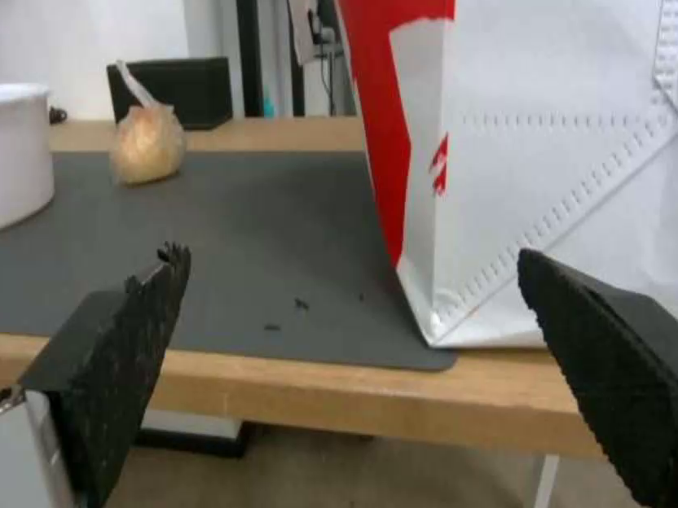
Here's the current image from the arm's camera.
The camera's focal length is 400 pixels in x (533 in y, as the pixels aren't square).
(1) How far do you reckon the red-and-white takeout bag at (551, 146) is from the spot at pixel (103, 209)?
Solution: It comes to 44.3 cm.
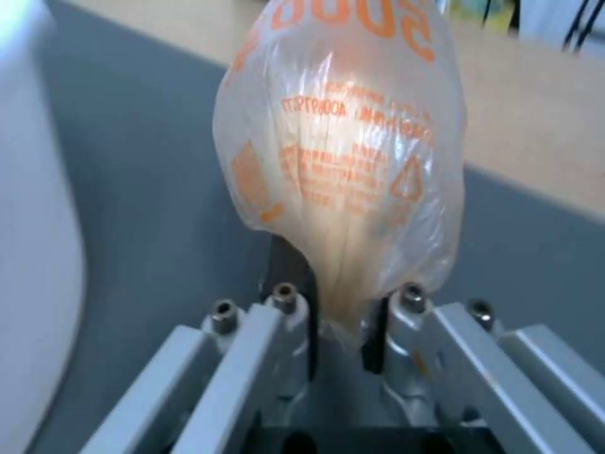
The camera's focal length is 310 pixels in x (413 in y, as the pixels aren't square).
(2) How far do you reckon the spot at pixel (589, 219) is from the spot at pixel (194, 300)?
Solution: It comes to 26.6 cm.
